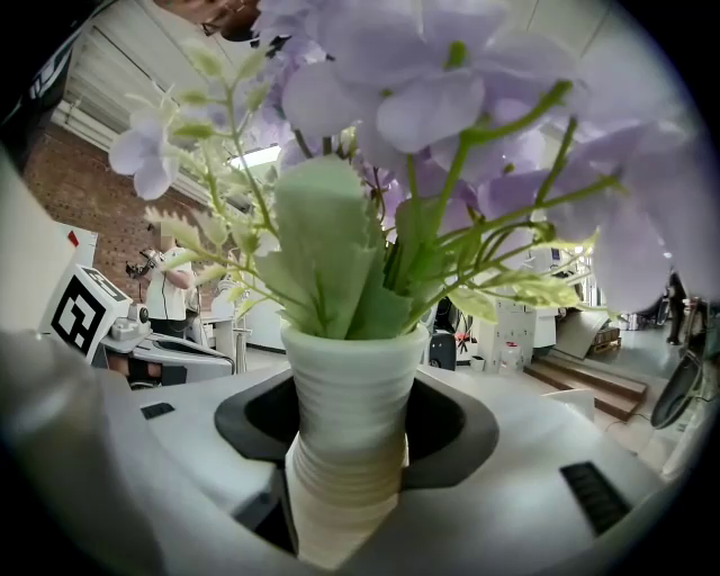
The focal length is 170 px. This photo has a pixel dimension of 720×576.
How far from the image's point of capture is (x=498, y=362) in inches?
80.45

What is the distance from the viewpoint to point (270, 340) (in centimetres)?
288.7

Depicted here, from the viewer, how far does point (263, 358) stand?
8.263 feet

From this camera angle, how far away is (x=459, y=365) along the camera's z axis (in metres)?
2.549

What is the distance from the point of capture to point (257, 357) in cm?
250.3

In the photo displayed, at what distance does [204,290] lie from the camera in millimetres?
2269

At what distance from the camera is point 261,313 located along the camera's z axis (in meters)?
2.961

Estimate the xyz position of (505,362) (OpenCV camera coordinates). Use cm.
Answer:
(219.7, 120.1, 195.6)

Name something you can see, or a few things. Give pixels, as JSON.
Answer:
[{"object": "white ribbed pot", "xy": [350, 410]}]

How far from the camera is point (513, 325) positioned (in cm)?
206.0
